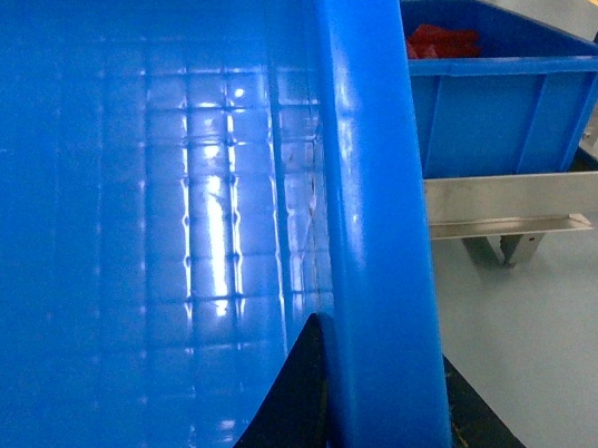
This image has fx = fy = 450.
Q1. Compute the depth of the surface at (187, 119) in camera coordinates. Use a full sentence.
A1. The camera sees the surface at (187, 119) at a depth of 238 millimetres.

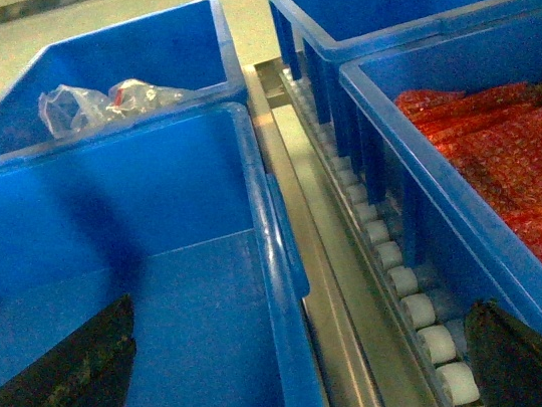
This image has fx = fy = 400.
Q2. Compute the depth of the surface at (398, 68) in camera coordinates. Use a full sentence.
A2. The camera sees the surface at (398, 68) at a depth of 420 millimetres.

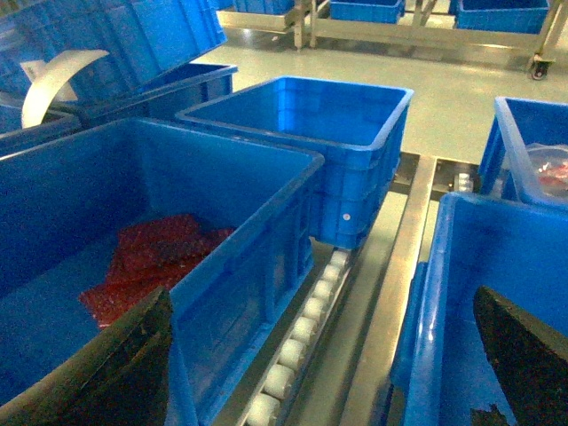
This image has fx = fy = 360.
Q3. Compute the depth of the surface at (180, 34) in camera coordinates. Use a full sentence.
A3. The camera sees the surface at (180, 34) at a depth of 769 millimetres.

